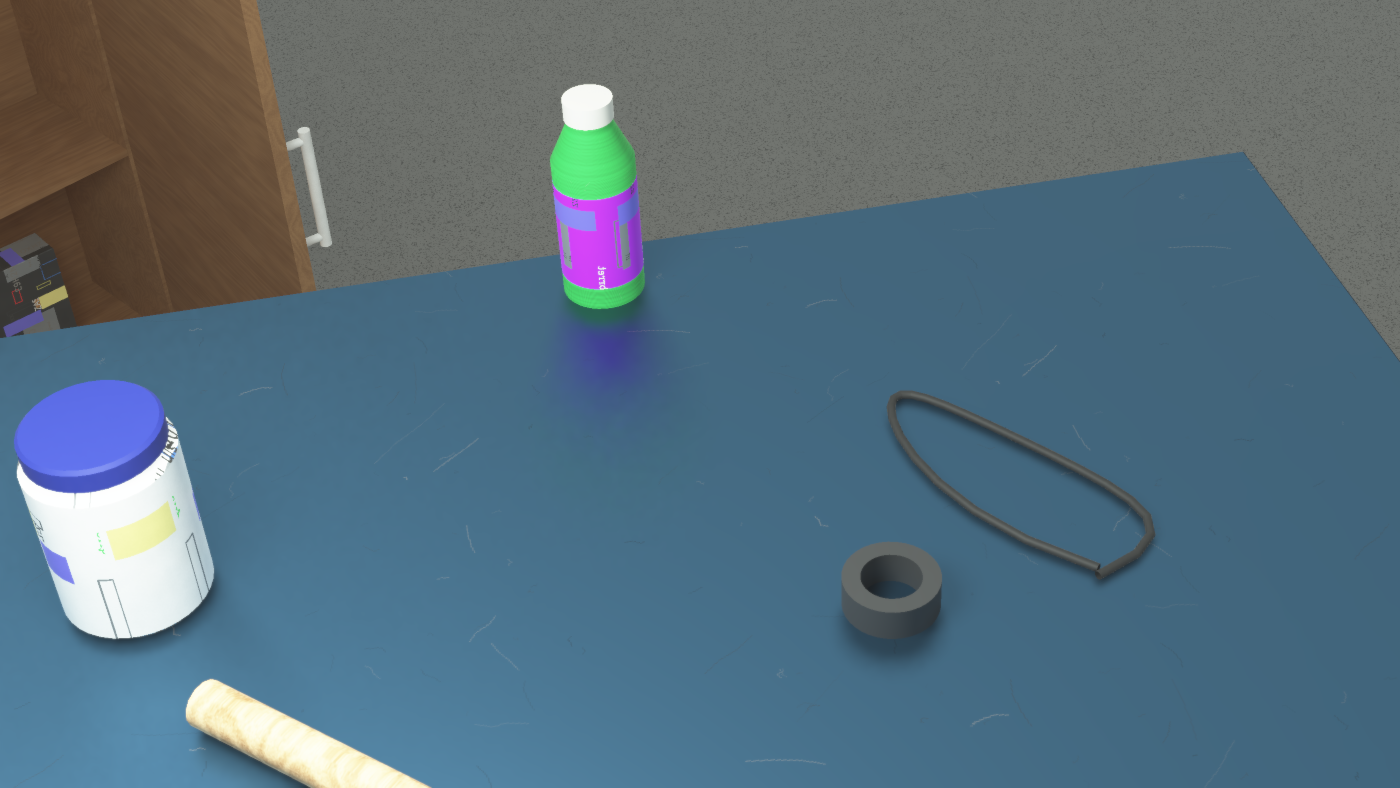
[request] camera to the bottle at pixel (596, 203) distance pls
[feet]
[reply] 4.0 feet
[request] What distance separates the jar at pixel (113, 508) from the camera? [feet]
[reply] 3.3 feet
[request] Checking: how far is the spot at pixel (606, 238) from my camera right now? [feet]
[reply] 4.0 feet
[request] Is the spot at pixel (560, 165) nearer to the point the photo was taken from than the spot at pixel (656, 227)? True or false?
[reply] True
[request] How far back from the lens is the spot at pixel (671, 404)? [feet]
[reply] 3.9 feet
